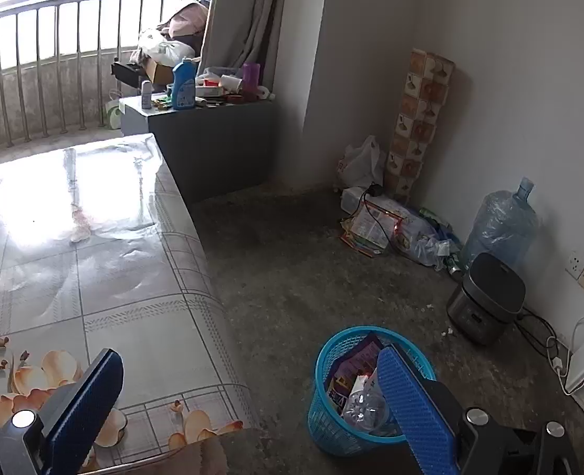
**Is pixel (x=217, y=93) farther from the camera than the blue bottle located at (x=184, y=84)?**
Yes.

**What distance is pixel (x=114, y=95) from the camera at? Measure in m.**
Roughly 1.979 meters.

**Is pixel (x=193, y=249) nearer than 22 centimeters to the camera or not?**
No.

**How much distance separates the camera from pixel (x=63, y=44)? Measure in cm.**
Roughly 151.9 centimeters.

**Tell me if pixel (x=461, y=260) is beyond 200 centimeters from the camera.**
No.

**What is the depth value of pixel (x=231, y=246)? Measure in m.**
Roughly 1.119 meters.

